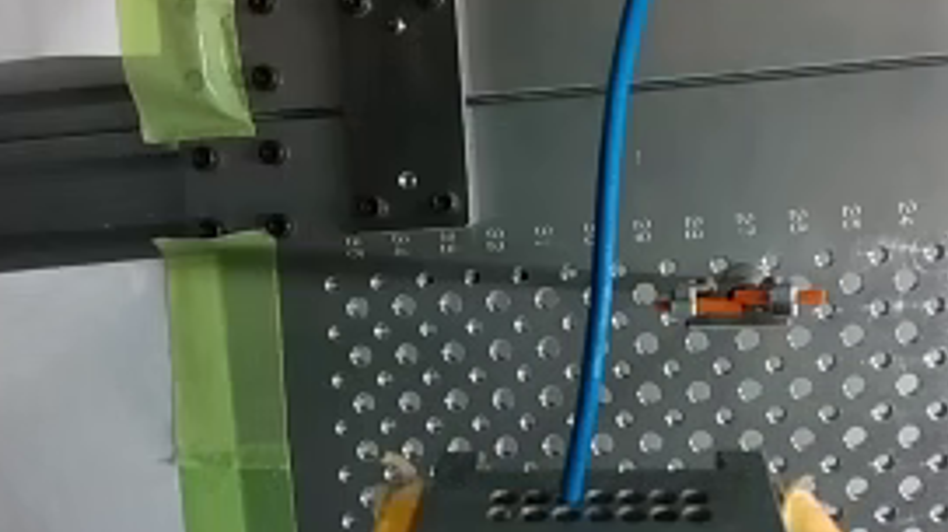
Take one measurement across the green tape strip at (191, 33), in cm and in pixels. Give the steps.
Physical span ≈ 4.6 cm
Endpoints: (124, 42), (235, 28)
Span in the image = √((235 − 124)² + (42 − 28)²) = 112 px
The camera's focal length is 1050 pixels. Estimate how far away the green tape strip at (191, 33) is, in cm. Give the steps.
Depth = focal length × physical span ÷ span in the image = 1050 × 4.6 ÷ 112 = 43.1 cm
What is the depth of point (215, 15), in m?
0.429
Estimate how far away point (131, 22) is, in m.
0.432
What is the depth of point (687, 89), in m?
0.406
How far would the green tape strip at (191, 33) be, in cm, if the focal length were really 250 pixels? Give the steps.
Depth = focal length × physical span ÷ span in the image = 250 × 4.6 ÷ 112 = 10.3 cm
